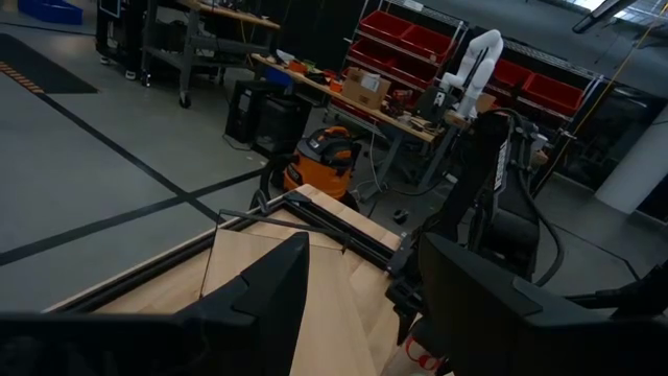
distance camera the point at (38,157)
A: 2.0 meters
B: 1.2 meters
A
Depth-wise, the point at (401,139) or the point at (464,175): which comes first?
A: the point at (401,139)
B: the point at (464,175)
B
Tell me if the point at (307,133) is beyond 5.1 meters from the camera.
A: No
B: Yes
A
